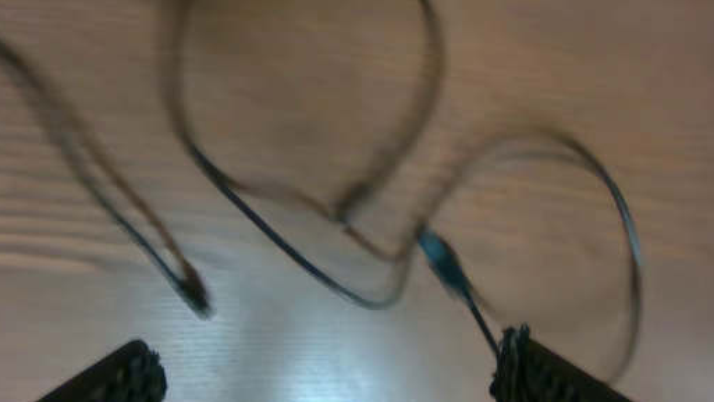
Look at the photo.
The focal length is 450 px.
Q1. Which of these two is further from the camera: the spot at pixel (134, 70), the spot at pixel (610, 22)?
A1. The spot at pixel (610, 22)

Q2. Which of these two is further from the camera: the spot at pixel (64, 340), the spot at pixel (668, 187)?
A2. The spot at pixel (668, 187)

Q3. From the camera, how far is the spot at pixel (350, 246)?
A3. 0.274 m

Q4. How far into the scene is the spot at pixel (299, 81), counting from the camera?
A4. 0.250 m

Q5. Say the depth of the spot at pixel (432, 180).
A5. 0.278 m

